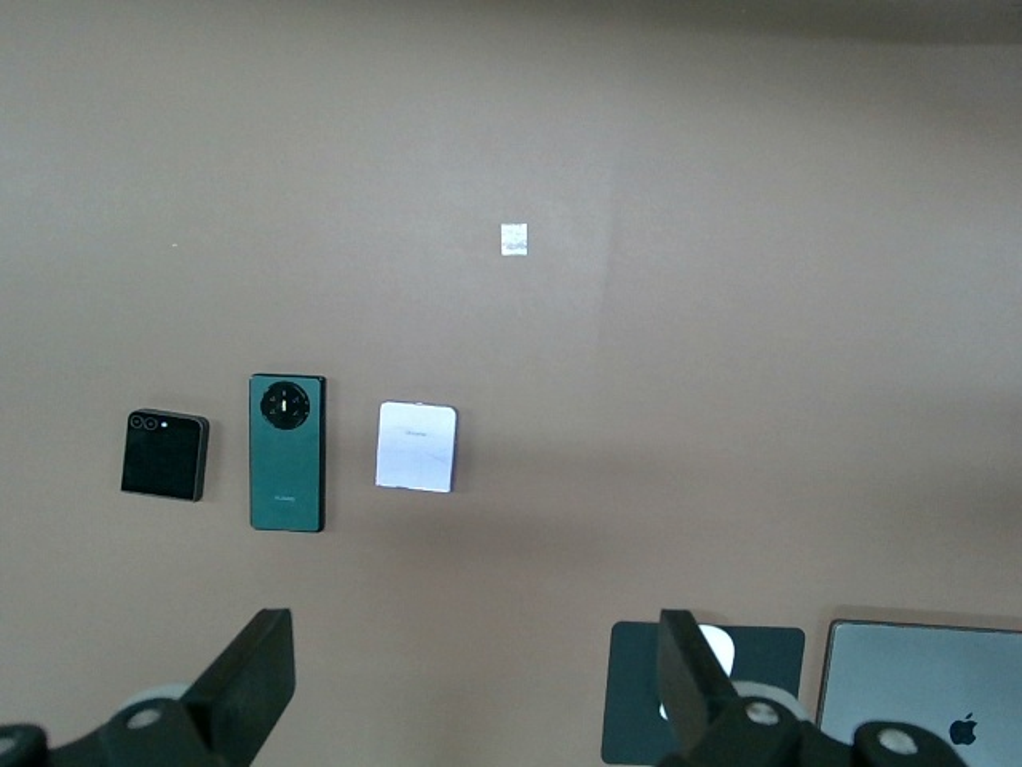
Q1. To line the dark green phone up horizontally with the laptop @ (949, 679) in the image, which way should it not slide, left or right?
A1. left

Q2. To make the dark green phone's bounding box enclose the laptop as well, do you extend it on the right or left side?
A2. right

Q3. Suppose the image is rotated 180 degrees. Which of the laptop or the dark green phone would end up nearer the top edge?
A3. the laptop

